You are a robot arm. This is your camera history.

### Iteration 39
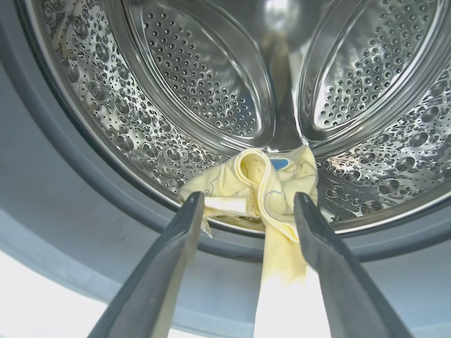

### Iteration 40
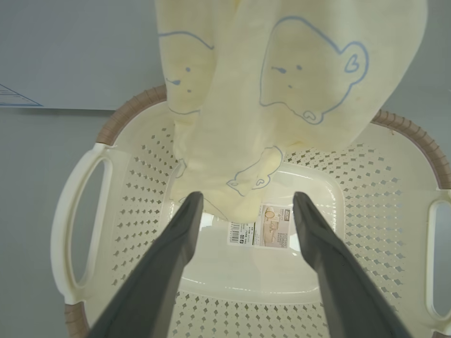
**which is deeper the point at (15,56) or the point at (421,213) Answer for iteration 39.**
point at (421,213)

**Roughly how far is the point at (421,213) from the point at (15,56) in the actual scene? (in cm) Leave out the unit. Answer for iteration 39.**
28

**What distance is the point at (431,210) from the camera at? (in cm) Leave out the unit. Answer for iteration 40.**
16

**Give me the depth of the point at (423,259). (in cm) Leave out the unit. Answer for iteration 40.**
17

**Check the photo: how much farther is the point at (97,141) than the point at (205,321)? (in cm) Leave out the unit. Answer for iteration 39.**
5

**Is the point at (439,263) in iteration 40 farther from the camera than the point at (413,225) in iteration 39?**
yes

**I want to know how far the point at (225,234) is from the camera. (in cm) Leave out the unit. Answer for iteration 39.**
20

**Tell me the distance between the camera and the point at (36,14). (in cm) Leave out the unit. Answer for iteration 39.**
15

